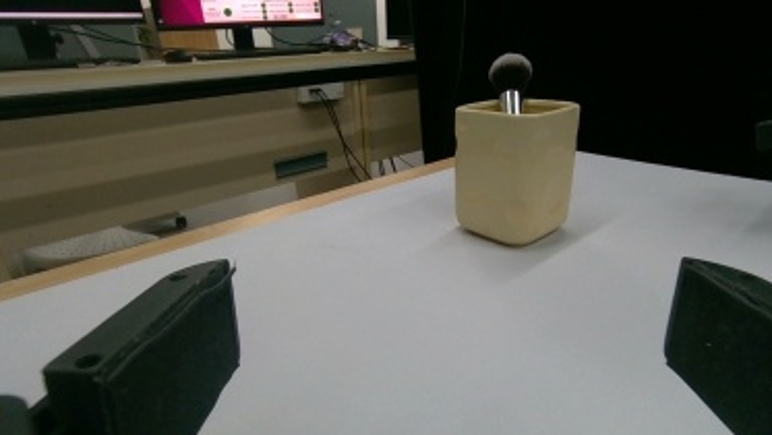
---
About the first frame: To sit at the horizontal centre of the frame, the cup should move left.
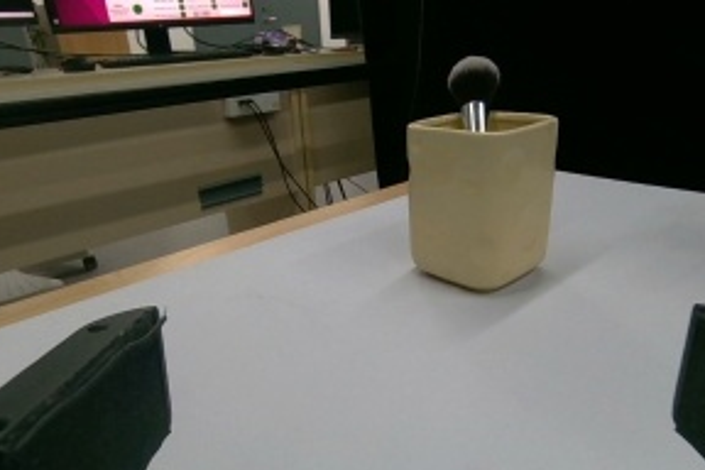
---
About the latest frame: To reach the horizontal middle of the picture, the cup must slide left.
